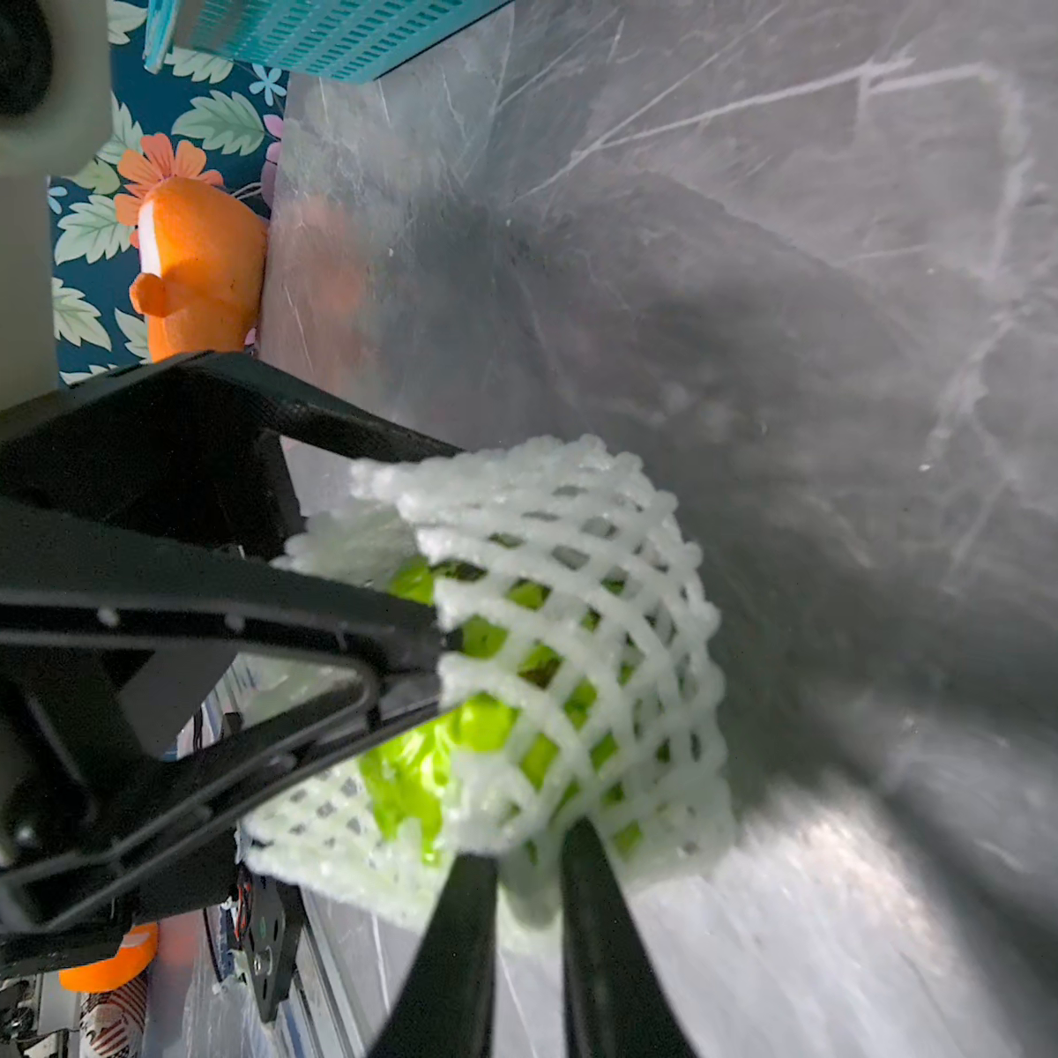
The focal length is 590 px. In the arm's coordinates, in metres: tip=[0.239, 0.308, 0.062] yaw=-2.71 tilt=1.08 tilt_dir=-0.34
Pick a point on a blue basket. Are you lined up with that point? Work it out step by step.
Blue basket: at (325, 38)
Going straight down, the gripper lands at: (725, 803)
Offset right in the picture ≈ -0.145 m
Offset up in the picture ≈ 0.279 m
Picture right, in the arm's axes = (cos(yaw), sin(yaw)) = (cos(-2.71), sin(-2.71)) = (-0.908, -0.418)
Picture up, in the arm's axes = (-sin(yaw), cos(yaw)) = (0.418, -0.908)
Move = offset right × picture right + offset up × picture up = -0.145 × (-0.908, -0.418) + 0.279 × (0.418, -0.908) = (0.248, -0.193) m
New position = tip + move = (0.239, 0.308) + (0.248, -0.193) = (0.487, 0.115) m
Distance to move = √(0.248² + (-0.193)²) = 0.314 m
Lined up (within 0.02 m)? 0.314 ≥ 0.02, so no
